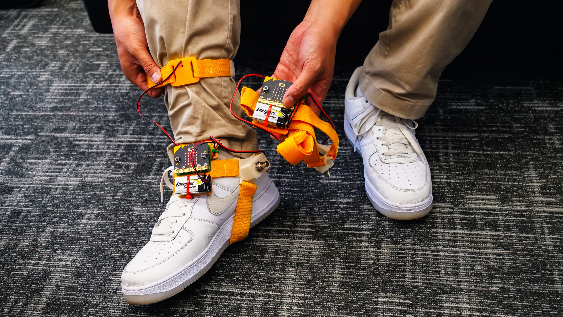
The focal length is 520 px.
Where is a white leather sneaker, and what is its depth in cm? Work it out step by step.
Location: (191, 240)
Edges: (123, 296), (267, 174)
Span in the image = sqrt((267 - 123)^2 + (296 - 174)^2) = 189 px
Physical span: about 26.7 cm
Distance from the camera = focal length * physical span / span in the image = 520 * 26.7 / 189 = 73.5 cm
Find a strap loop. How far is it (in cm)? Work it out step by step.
Location: (193, 71)
Edges: (146, 77), (234, 65)
Span in the image = sqrt((234 - 146)^2 + (77 - 65)^2) = 89 px
Physical span: about 12.4 cm
Distance from the camera = focal length * physical span / span in the image = 520 * 12.4 / 89 = 72.4 cm
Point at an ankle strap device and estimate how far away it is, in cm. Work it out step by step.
Location: (211, 168)
Edges: (174, 157), (253, 197)
Span in the image = sqrt((253 - 174)^2 + (197 - 157)^2) = 89 px
Physical span: about 12.5 cm
Distance from the camera = focal length * physical span / span in the image = 520 * 12.5 / 89 = 73.0 cm
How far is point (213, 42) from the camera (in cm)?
73.7
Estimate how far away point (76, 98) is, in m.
1.073
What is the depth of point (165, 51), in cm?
74.7
